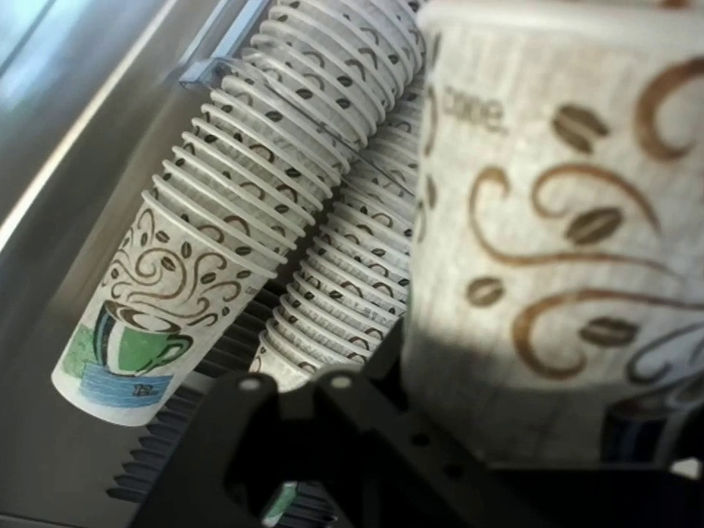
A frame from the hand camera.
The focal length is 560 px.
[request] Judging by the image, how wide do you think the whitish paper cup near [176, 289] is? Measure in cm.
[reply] 6.5
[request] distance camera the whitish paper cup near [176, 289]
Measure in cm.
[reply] 28.9
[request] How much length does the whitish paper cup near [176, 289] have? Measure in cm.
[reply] 11.3
